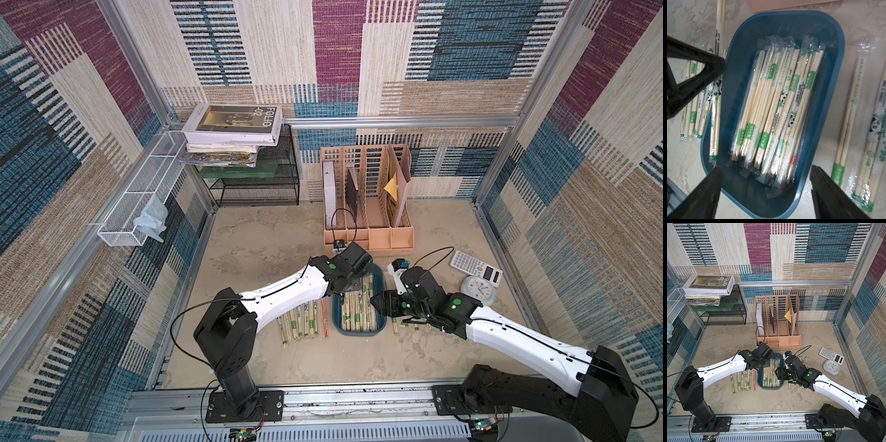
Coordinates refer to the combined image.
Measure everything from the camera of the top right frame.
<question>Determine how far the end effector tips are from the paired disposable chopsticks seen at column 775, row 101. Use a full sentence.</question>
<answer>The paired disposable chopsticks seen at column 775, row 101 is located 13.8 cm from the end effector's fingertips.</answer>
